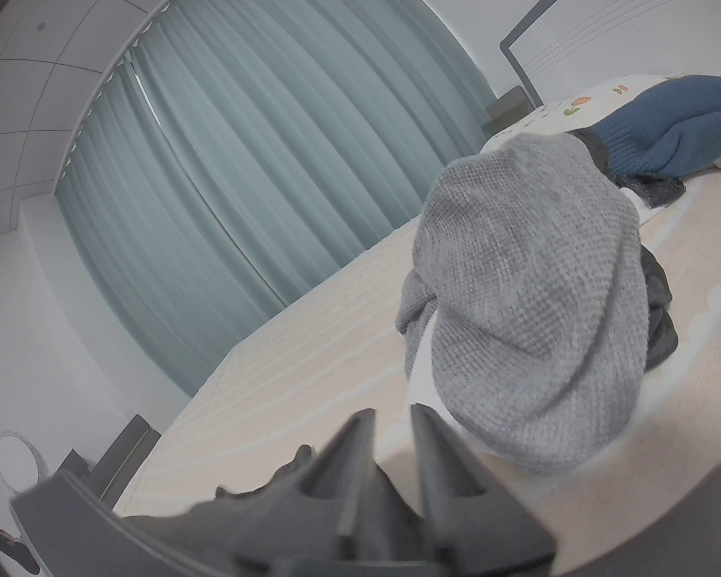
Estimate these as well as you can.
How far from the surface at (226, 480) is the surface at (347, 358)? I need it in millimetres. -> 237 millimetres.
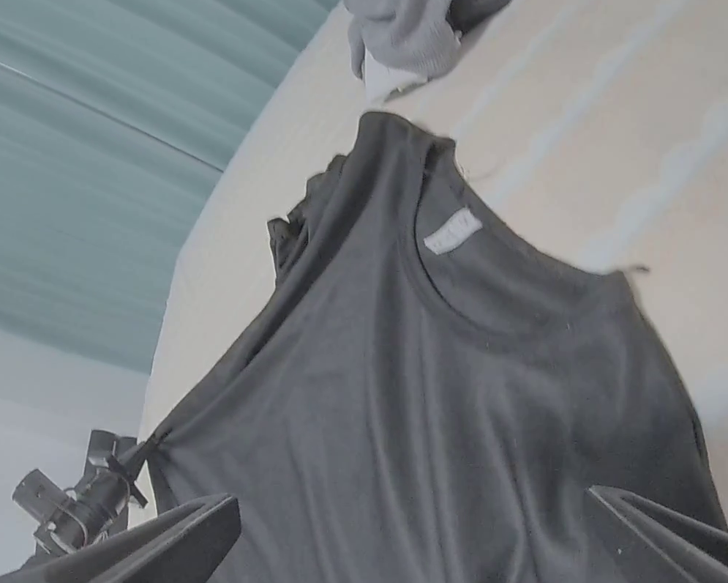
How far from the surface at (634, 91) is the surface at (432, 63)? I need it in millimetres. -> 184 millimetres.
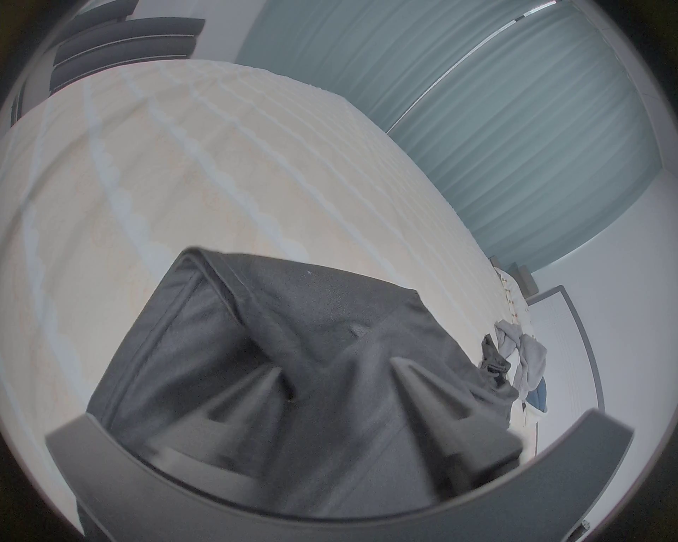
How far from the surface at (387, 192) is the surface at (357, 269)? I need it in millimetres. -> 236 millimetres.
